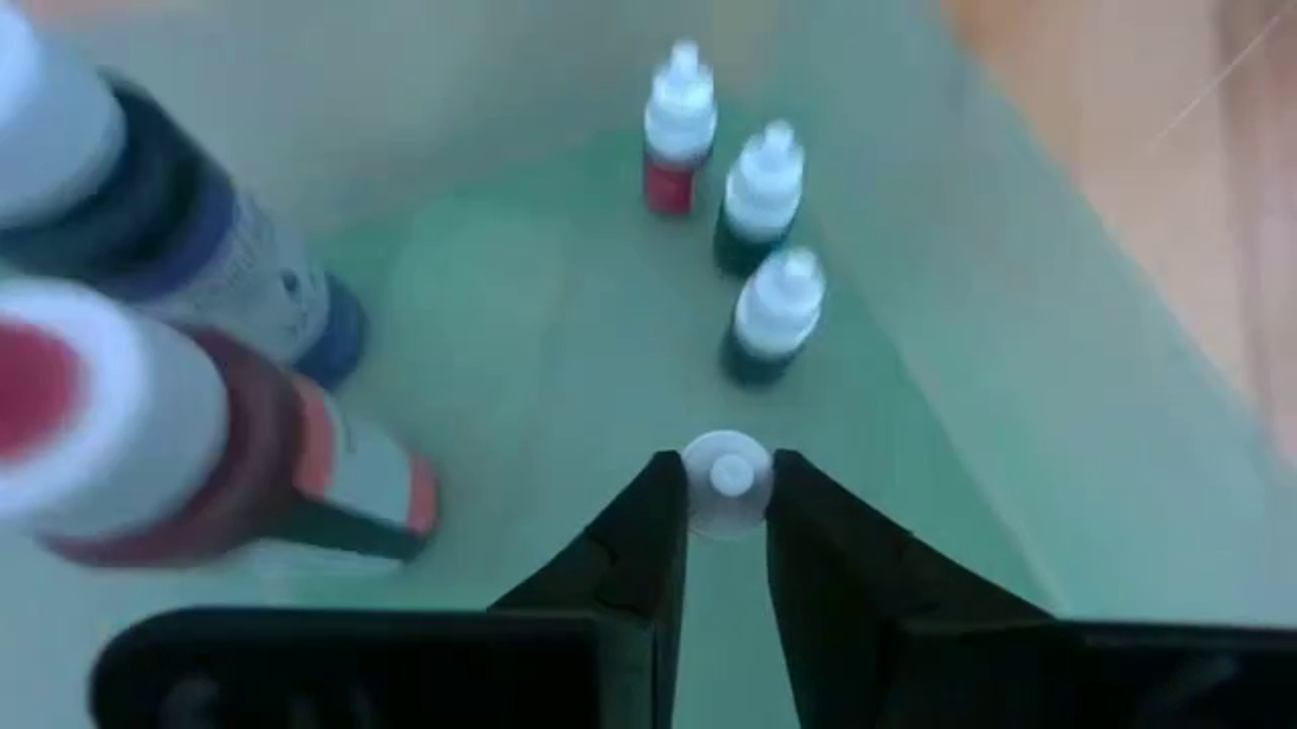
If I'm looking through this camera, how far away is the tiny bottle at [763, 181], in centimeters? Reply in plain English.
Measured from the camera, the tiny bottle at [763, 181] is 14.6 cm away.
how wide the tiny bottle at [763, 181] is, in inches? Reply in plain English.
The breadth of the tiny bottle at [763, 181] is about 0.7 in.
